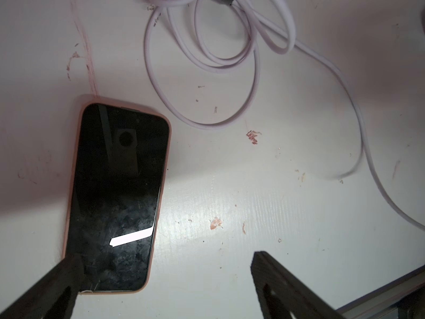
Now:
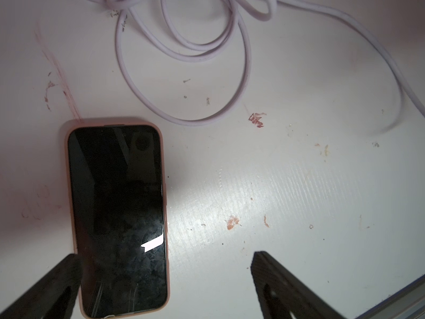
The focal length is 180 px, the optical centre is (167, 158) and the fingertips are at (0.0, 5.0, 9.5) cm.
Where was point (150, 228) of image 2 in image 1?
[143, 213]
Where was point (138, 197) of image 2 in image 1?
[139, 181]
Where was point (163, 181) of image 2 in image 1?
[164, 172]
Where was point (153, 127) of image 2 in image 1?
[165, 120]
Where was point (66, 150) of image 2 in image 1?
[79, 121]
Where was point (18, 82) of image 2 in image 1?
[43, 44]
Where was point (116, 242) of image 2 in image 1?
[108, 220]
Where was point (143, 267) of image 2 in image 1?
[129, 249]
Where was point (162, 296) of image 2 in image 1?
[141, 279]
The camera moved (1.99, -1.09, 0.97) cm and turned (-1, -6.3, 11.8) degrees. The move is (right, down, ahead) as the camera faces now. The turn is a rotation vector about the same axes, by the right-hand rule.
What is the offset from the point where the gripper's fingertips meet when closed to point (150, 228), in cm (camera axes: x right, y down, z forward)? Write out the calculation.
Match in image 1: (143, 213)
Lens distortion: small
With the camera's turn undone = (143, 213) rotated by (1, 6.3, -11.8) degrees = (174, 211)
Disparity in x = 174 - 150 = 24 px
Pixels from centre = 174 - 167 = 7 px
Depth = (focal length × move right - pixels from centre × move ahead) / disparity = (180 × 1.99 - 7 × 0.97) / 24 = (358.2 - 6.79) / 24 = 351.41 / 24 = 14.6 cm
Right of the camera ≈ -1.4 cm
Down from the camera ≈ 5.3 cm
Offset = (right, down, depth) - fingertips = (-1.4, 5.3, 14.6) - (0.0, 5.0, 9.5) = (-1.4, 0.3, 5.1) cm
Between the fingers? no
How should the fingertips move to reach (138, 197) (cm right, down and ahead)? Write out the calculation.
Match in image 1: (139, 181)
Lens distortion: small
With the camera's turn undone = (139, 181) rotated by (1, 6.3, -11.8) degrees = (164, 181)
Disparity in x = 164 - 138 = 26 px
Pixels from centre = 164 - 167 = -3 px
Depth = (focal length × move right - pixels from centre × move ahead) / disparity = (180 × 1.99 - (-3) × 0.97) / 26 = (358.2 - (-2.91)) / 26 = 361.11 / 26 = 13.9 cm
Right of the camera ≈ -2.2 cm
Down from the camera ≈ 2.8 cm
Offset = (right, down, depth) - fingertips = (-2.2, 2.8, 13.9) - (0.0, 5.0, 9.5) = (-2.2, -2.2, 4.4) cm
Between the fingers? no
